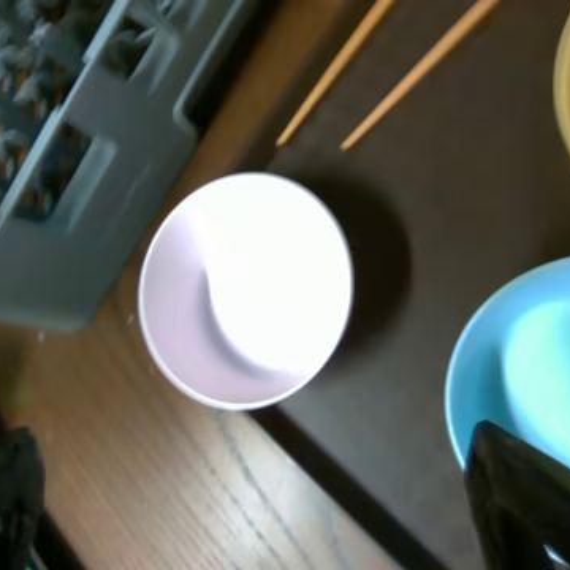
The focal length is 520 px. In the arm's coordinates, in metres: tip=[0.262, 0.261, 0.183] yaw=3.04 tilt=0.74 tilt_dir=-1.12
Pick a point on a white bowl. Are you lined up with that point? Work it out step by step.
White bowl: pixel (246, 279)
Spot straight below the gripper: (403, 412)
Gap right in the image ~ -0.085 m
Gap up in the image ~ 0.074 m
Image right, in the arm's axes = (cos(yaw), sin(yaw)) = (cos(3.04), sin(3.04)) = (-0.995, 0.101)
Image up, in the arm's axes = (-sin(yaw), cos(yaw)) = (-0.101, -0.995)
Move = gap right * image right + gap up * image up = -0.085 * (-0.995, 0.101) + 0.074 * (-0.101, -0.995) = (0.077, -0.082) m
Goal = tip + move = (0.262, 0.261) + (0.077, -0.082) = (0.339, 0.179) m
Distance to move = sqrt(0.077**2 + (-0.082)**2) = 0.112 m
Lined up (within 0.02 m)? 0.112 >= 0.02, so no
